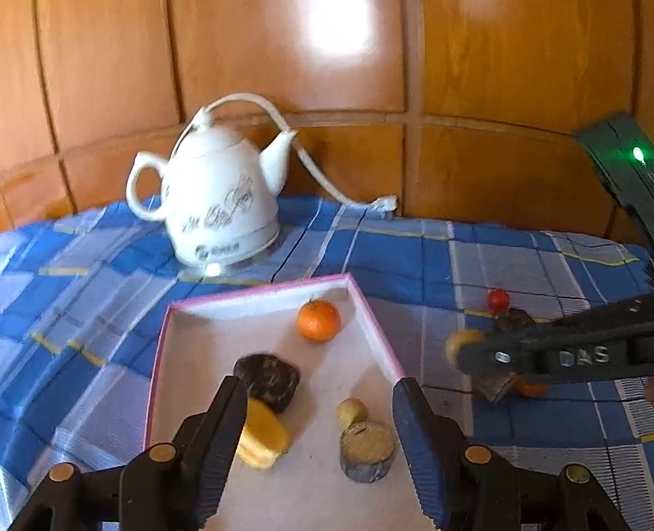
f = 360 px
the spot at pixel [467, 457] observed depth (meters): 0.069
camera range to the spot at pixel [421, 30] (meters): 0.410
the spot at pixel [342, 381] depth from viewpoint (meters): 0.276
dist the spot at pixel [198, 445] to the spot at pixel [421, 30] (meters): 0.532
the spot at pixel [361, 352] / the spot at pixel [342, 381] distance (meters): 0.036
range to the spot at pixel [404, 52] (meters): 0.434
